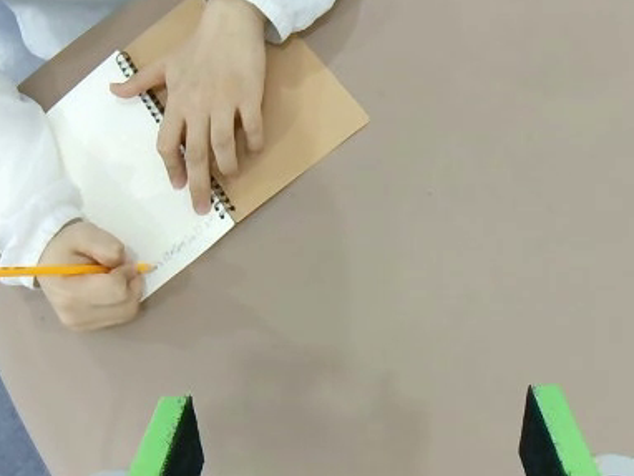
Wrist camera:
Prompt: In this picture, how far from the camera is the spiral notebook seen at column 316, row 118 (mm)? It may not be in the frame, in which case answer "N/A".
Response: Depth: 493 mm.

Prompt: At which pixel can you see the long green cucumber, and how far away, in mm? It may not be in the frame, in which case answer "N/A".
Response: N/A

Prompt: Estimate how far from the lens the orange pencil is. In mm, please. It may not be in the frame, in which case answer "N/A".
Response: It's roughly 445 mm from the lens.

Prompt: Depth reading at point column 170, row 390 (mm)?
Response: Its depth is about 488 mm.

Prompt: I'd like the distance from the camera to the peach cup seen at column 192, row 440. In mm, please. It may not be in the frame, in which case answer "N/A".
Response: N/A

